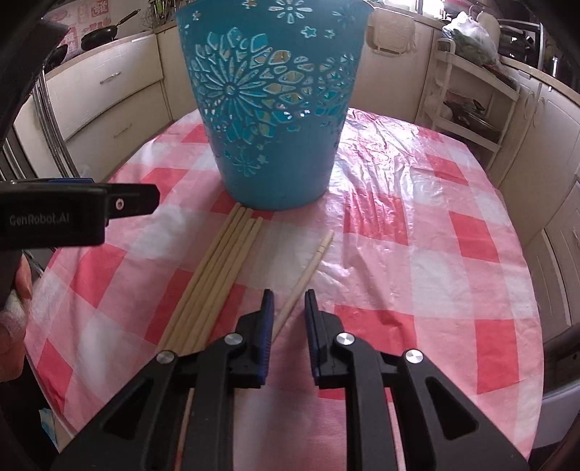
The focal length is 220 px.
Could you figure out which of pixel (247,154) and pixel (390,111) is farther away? pixel (390,111)
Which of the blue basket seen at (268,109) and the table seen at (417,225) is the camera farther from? the table
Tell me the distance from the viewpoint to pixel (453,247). 15.2 centimeters
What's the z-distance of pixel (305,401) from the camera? 9.3 centimeters
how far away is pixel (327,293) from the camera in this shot 13.3 centimeters
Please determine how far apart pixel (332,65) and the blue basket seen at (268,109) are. 4.3 centimeters
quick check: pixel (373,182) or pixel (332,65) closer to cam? pixel (332,65)
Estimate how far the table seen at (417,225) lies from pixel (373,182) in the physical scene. 6.0 centimeters
